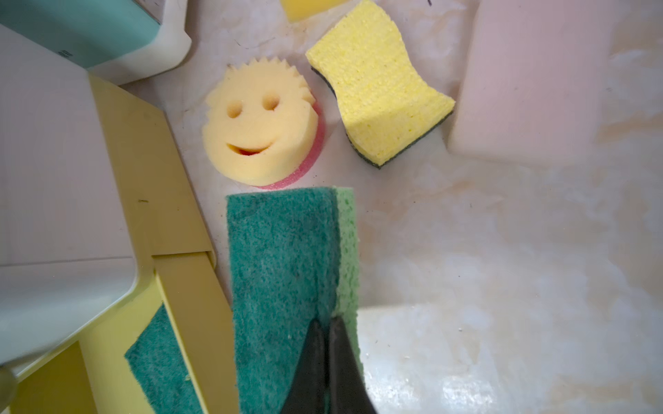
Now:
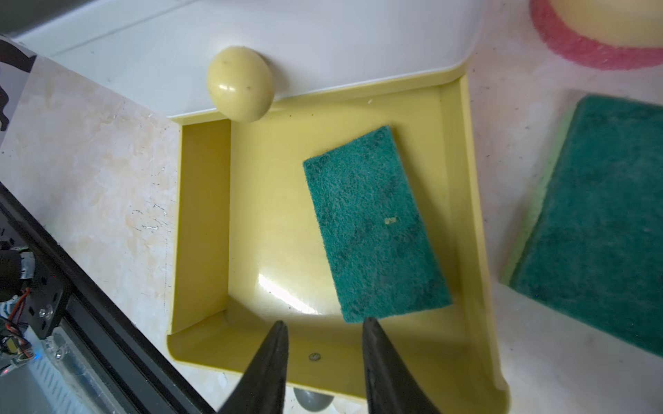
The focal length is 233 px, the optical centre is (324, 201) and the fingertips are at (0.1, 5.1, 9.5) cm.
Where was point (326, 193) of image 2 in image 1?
[147, 373]
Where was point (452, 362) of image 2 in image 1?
out of view
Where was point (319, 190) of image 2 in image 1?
[141, 374]
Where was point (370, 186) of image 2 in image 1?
[170, 352]
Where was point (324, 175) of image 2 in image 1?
[141, 359]
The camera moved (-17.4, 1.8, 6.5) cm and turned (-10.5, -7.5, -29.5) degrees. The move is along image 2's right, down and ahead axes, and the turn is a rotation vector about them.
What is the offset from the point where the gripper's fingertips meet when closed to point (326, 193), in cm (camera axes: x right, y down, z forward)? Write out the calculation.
Match in image 1: (147, 373)
Lens distortion: small
Without the rotation = (147, 373) rotated by (10.5, 7.5, 29.5) degrees = (160, 223)
Shift in x = 160 - 326 = -166 px
Pixels from centre = 160 - 324 = -164 px
Depth = (focal length * move right - pixels from centre * move ahead) / shift = (233 * (-17.4) - (-164) * 6.5) / (-166) = (-4054.2 - (-1066)) / (-166) = -2988.2 / (-166) = 18.0 cm
Right of the camera = (x - centre x) * depth / focal length = (326 - 324) * 18.0 / 233 = 0.2 cm
Down from the camera = (y - centre y) * depth / focal length = (193 - 201) * 18.0 / 233 = -0.6 cm
Offset = (right, down, depth) - fingertips = (0.2, -0.6, 18.0) - (0.1, 5.1, 9.5) = (0.1, -5.7, 8.5) cm
If I closed now, would that point be between the fingertips? no
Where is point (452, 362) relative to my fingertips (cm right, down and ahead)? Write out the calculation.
Match in image 1: out of view, so can't triangulate
Depth: about 14.9 cm
Right of the camera: about 8.2 cm
Down from the camera: about 9.6 cm
Offset = (right, down, depth) - fingertips = (8.2, 9.6, 14.9) - (0.1, 5.1, 9.5) = (8.1, 4.5, 5.4) cm
If I closed now, would that point be between the fingertips? no
